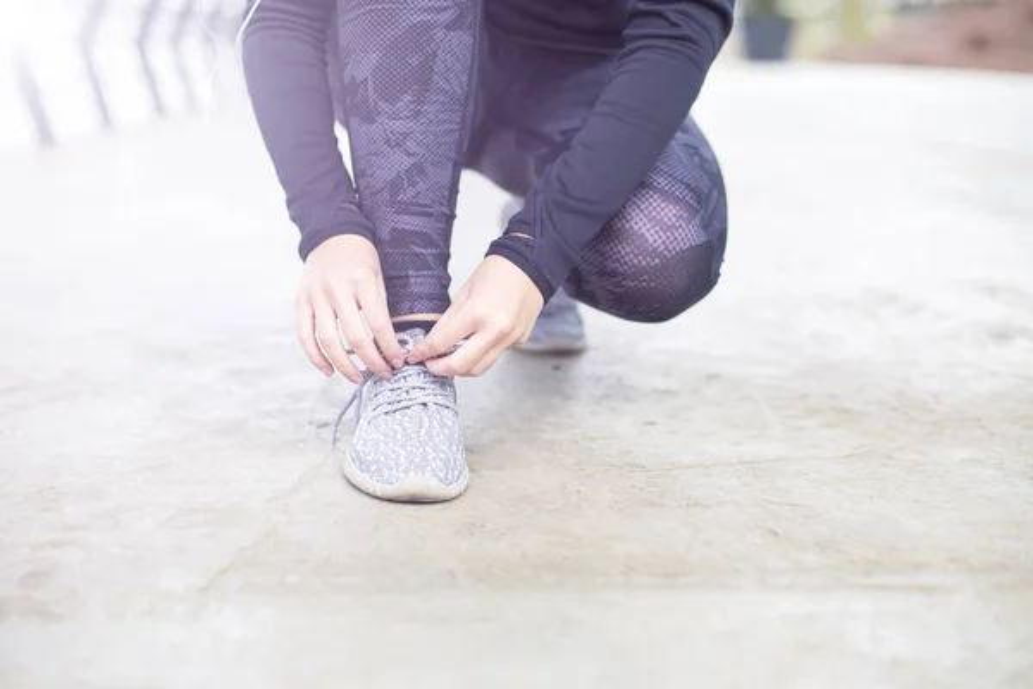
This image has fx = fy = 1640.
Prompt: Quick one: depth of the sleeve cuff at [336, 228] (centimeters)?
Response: 134.7 cm.

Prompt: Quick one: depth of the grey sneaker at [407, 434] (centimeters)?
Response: 135.2 cm.

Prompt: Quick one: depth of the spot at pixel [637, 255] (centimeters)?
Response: 143.6 cm.

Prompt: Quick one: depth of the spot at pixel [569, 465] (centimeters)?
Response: 142.1 cm.

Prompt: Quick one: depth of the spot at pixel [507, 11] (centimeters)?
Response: 157.0 cm.

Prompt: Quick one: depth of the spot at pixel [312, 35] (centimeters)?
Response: 142.5 cm.

